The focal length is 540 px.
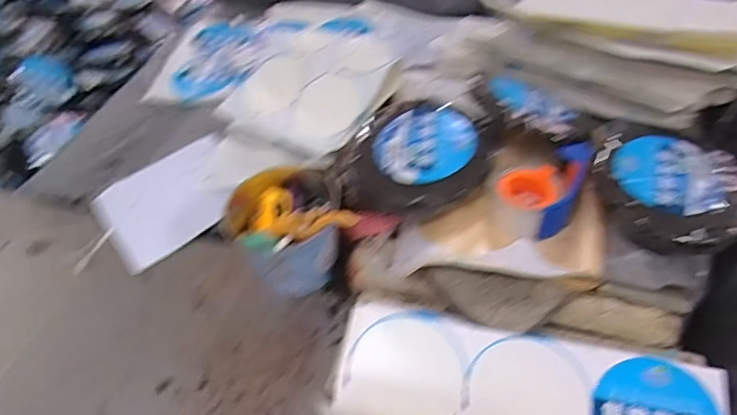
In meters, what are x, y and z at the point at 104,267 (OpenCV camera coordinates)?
(-0.415, 0.095, 0.865)

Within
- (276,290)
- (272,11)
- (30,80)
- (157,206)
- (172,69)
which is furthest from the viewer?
(30,80)

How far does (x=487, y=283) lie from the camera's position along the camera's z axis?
686 millimetres

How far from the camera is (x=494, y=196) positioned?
0.703 metres

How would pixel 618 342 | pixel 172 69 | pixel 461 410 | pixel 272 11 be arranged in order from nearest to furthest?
pixel 461 410 < pixel 618 342 < pixel 172 69 < pixel 272 11

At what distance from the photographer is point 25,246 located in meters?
0.918

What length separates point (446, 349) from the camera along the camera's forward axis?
24.70 inches

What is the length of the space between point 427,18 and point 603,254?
2.436 ft

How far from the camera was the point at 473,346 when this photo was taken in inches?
24.76

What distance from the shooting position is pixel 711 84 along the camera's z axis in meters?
0.719

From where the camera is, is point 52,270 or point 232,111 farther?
point 232,111

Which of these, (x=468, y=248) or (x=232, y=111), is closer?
(x=468, y=248)

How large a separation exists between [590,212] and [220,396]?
21.34 inches

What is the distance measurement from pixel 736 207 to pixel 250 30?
104.5 centimetres

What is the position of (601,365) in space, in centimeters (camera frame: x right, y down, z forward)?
(27.0, 18.3, 61.1)

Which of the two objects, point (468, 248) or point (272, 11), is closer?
point (468, 248)

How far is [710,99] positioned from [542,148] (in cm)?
25.1

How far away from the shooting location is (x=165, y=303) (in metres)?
0.807

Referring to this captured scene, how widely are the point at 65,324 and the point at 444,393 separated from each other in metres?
0.559

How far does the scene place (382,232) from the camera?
785mm

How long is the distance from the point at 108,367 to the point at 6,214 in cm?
41.2

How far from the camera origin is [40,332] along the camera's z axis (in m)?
0.796

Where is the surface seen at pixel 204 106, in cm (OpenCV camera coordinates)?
(-32.7, -20.2, 110.4)
